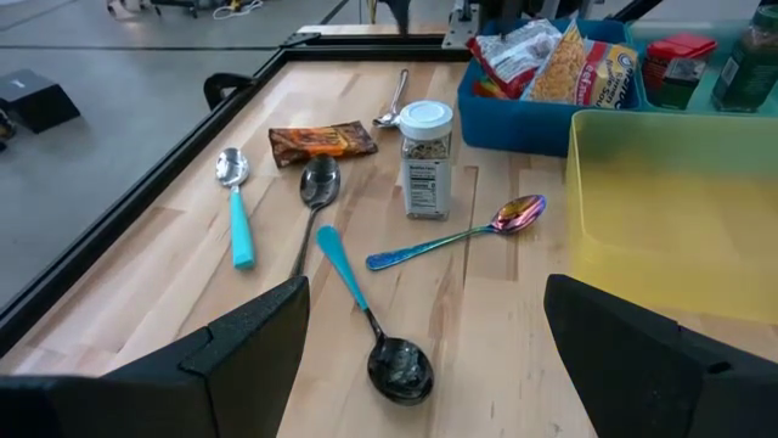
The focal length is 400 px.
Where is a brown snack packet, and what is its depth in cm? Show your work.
Pixel: (338, 140)
Endpoints: (272, 148), (368, 133)
Apparent size = sqrt((368 - 272)^2 + (148 - 133)^2) = 97 px
True size: about 12.5 cm
Distance = focal length * true size / apparent size = 400 * 12.5 / 97 = 51.5 cm
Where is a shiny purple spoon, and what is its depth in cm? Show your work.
Pixel: (519, 212)
Endpoints: (376, 269), (545, 204)
Apparent size = sqrt((545 - 376)^2 + (269 - 204)^2) = 181 px
True size: about 16.6 cm
Distance = focal length * true size / apparent size = 400 * 16.6 / 181 = 36.7 cm
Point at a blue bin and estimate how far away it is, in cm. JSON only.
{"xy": [508, 125], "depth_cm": 43.4}
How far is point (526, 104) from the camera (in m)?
0.408
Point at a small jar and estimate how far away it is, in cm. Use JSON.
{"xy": [426, 116], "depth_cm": 32.5}
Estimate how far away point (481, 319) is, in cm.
30.7
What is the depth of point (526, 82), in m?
0.451
